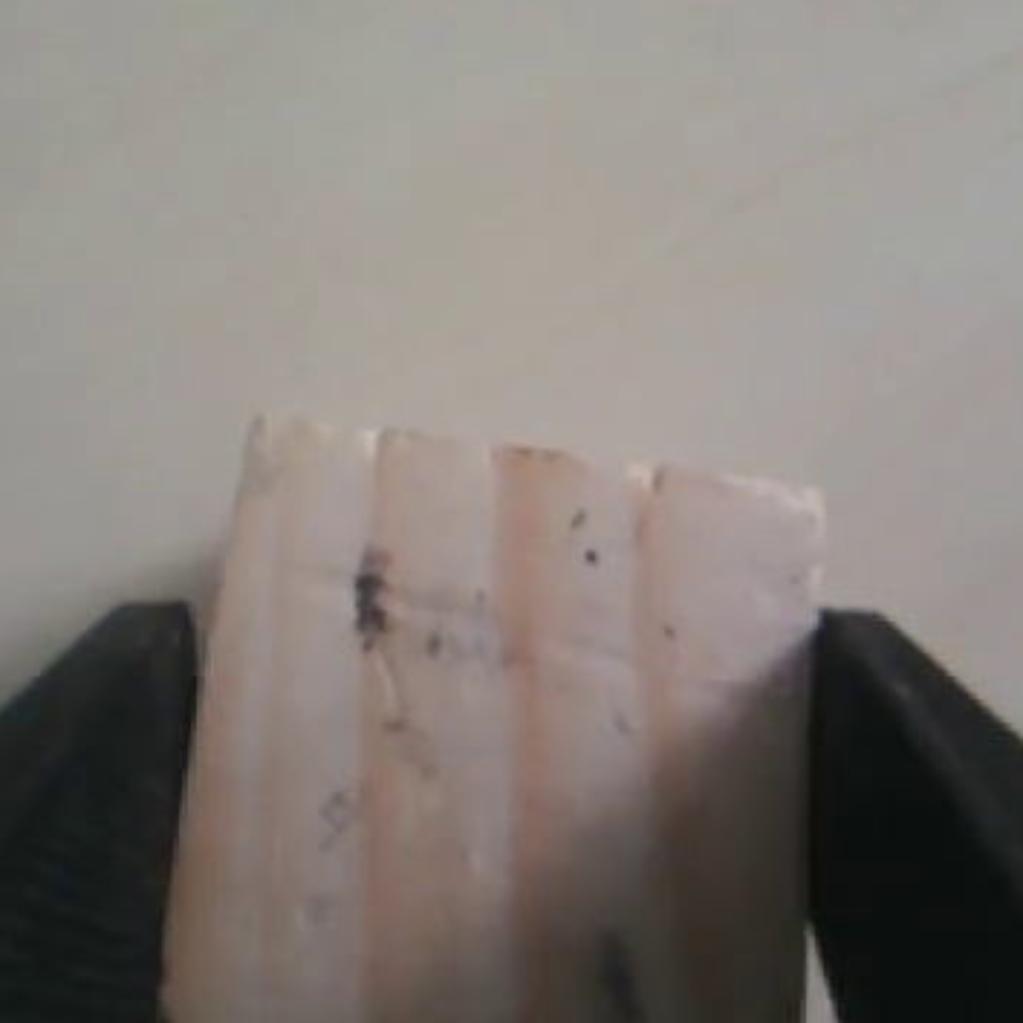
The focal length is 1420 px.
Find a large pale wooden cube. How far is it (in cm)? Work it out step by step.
Position in the image: (492, 819)
Edges: (195, 739), (801, 806)
Apparent size = sqrt((801 - 195)^2 + (806 - 739)^2) = 610 px
True size: about 4.7 cm
Depth = focal length * true size / apparent size = 1420 * 4.7 / 610 = 10.9 cm
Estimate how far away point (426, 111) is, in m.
0.178
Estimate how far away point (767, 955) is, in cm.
10.8
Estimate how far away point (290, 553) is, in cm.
11.5
